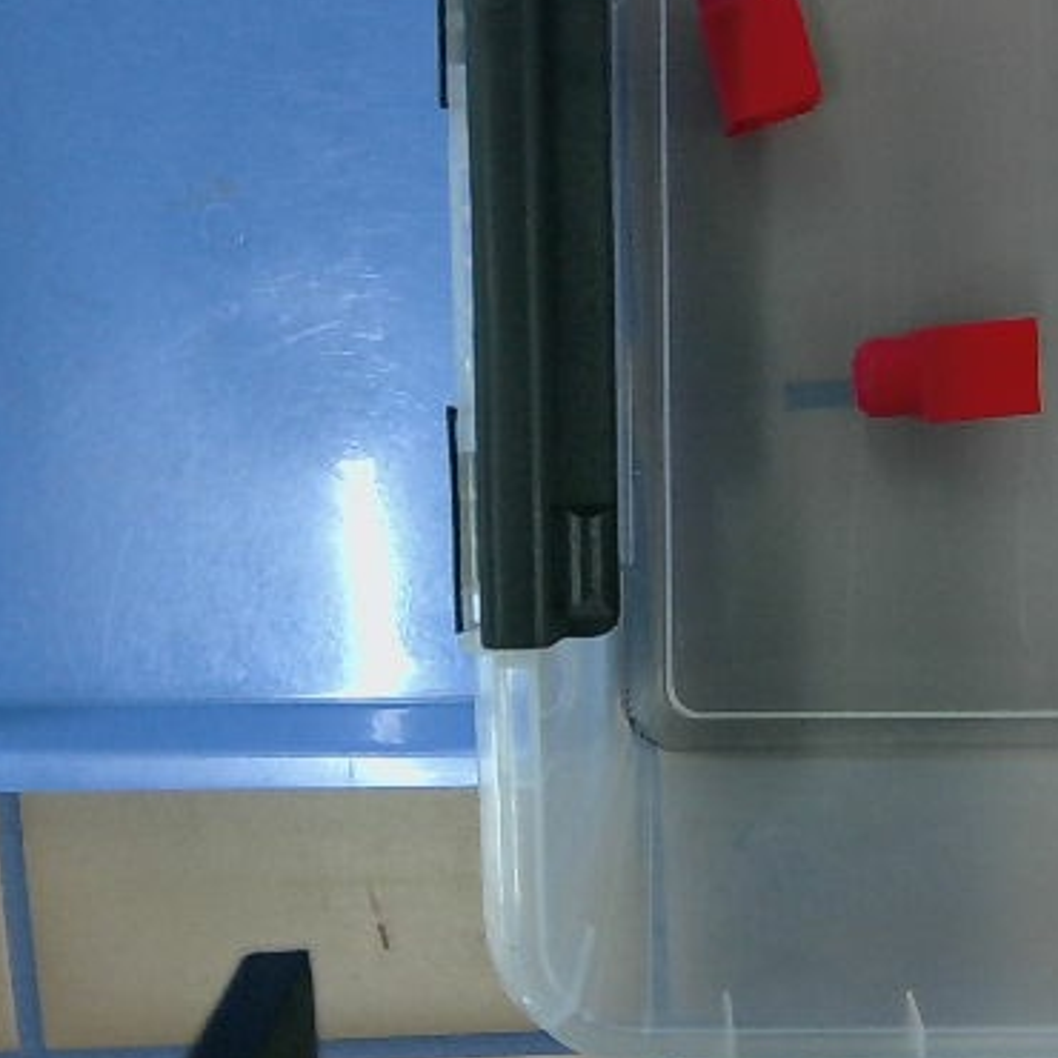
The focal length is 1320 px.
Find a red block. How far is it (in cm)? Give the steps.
Position in the image: (956, 373)
Endpoints: (856, 382), (1038, 365)
Span in pixels = sqrt((1038 - 856)^2 + (382 - 365)^2) = 183 px
Real span ≈ 5.8 cm
Depth = focal length * real span / span in pixels = 1320 * 5.8 / 183 = 41.8 cm
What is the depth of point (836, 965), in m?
0.346
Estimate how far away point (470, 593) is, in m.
0.305
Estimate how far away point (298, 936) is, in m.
0.494
